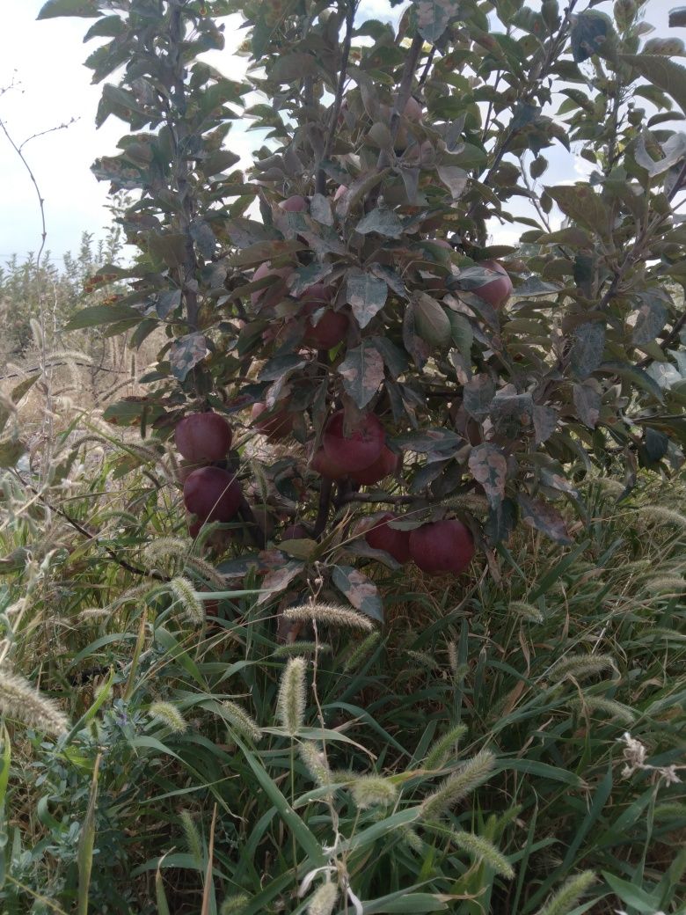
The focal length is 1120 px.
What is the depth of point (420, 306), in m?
1.213
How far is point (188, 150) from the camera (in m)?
1.357
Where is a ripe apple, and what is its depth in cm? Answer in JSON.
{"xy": [441, 546], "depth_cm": 126.9}
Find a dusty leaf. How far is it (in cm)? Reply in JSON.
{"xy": [489, 472], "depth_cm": 119.4}
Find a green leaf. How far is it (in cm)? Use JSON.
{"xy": [101, 316], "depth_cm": 135.6}
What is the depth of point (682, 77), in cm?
115.7
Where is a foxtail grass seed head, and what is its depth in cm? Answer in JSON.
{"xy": [329, 616], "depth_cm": 111.4}
